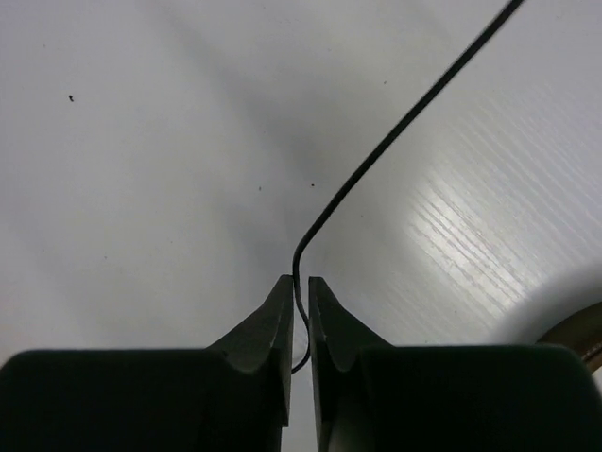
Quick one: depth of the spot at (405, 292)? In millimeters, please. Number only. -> 184
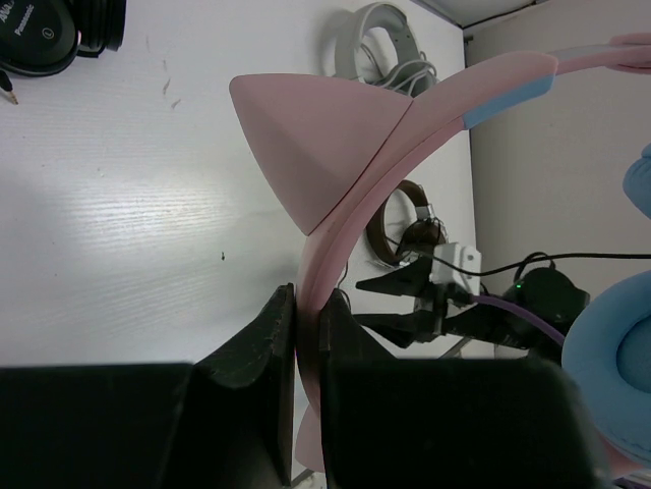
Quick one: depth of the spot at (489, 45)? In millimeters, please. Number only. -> 1019
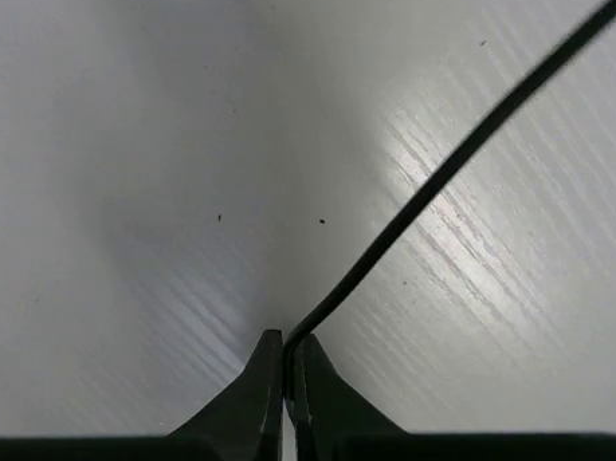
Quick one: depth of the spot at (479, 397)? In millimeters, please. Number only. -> 155
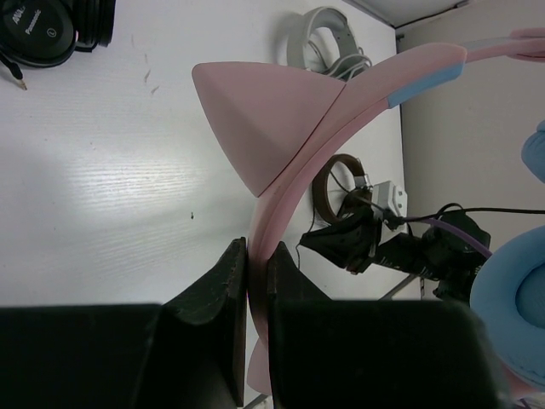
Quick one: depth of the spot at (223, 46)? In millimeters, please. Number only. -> 475
